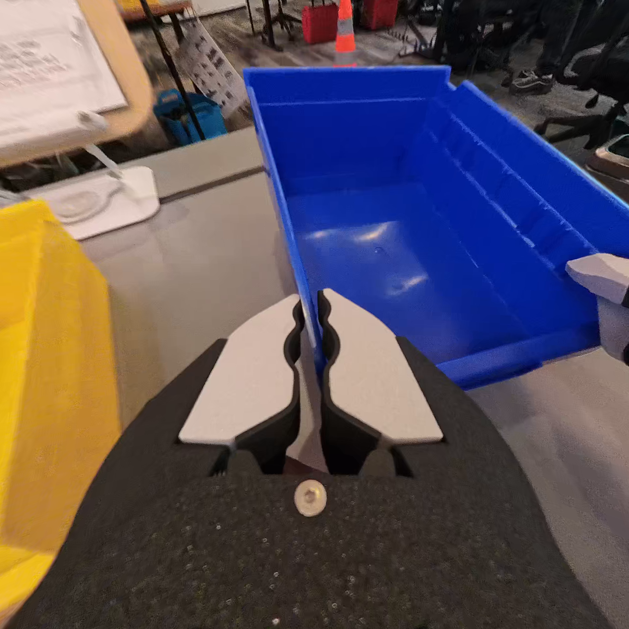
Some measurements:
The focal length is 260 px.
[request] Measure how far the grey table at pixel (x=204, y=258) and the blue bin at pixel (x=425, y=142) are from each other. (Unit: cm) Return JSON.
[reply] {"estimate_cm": 29.8}
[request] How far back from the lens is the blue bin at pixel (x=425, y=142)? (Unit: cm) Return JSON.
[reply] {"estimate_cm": 30.4}
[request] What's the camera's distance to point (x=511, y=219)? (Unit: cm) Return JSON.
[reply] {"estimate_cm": 22.7}
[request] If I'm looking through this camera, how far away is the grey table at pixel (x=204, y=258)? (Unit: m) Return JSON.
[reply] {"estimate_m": 0.336}
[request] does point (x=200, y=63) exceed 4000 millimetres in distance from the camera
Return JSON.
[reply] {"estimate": false}
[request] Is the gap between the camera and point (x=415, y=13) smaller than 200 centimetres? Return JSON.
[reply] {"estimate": false}
